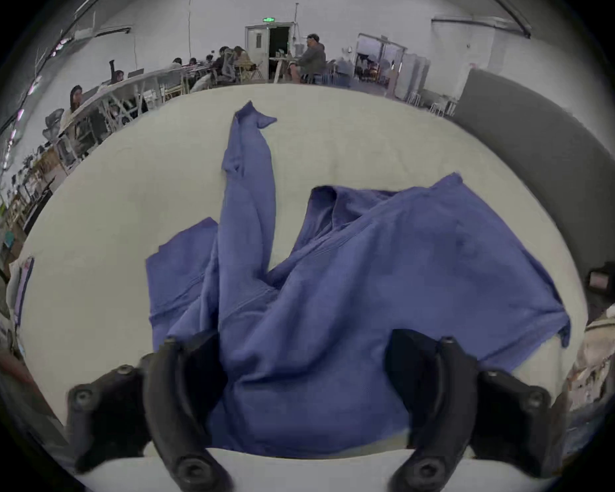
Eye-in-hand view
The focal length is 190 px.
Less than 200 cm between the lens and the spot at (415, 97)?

no

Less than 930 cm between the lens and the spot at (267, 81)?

yes

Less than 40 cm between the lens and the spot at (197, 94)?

no

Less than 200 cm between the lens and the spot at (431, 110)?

no

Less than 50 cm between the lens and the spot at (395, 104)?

no

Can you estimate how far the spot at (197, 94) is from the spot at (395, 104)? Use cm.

109.2 cm

